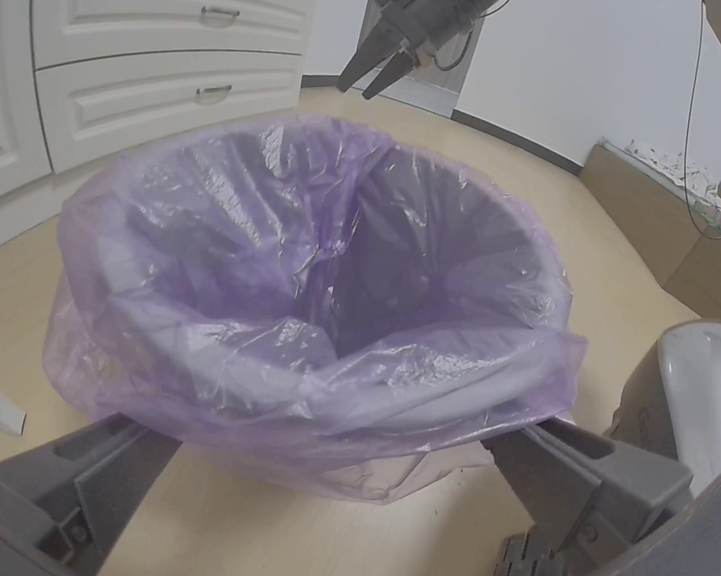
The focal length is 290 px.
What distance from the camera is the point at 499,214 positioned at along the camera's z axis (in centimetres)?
17.3

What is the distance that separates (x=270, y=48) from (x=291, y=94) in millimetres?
204

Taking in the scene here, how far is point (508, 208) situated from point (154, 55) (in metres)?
0.644

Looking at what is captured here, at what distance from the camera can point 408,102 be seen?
2147mm

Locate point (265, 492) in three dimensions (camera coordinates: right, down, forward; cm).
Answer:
(-8.1, 18.7, 22.6)

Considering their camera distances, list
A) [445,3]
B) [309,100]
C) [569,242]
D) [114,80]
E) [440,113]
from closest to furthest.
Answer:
[445,3] → [114,80] → [569,242] → [309,100] → [440,113]

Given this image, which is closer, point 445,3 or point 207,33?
point 445,3

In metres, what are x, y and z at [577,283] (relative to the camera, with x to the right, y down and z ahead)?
(0.547, 0.002, 0.644)

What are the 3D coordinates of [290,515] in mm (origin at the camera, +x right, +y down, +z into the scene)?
(-56, 204, 218)

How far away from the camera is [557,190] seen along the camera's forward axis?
1.271m

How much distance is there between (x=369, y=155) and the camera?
0.214 metres

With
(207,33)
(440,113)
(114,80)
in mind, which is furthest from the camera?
(440,113)

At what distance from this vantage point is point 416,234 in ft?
0.693

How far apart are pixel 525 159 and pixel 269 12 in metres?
1.700

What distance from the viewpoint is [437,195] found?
0.204 metres

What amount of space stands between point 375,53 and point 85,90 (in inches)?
19.29

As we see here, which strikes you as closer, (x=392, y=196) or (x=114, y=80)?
(x=392, y=196)

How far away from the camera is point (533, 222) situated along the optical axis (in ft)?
0.511

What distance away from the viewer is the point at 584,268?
0.724 m

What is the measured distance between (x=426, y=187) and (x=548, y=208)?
107.1cm

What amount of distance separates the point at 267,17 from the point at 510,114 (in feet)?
6.230

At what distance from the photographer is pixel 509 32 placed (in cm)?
138.3

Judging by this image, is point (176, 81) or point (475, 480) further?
point (176, 81)
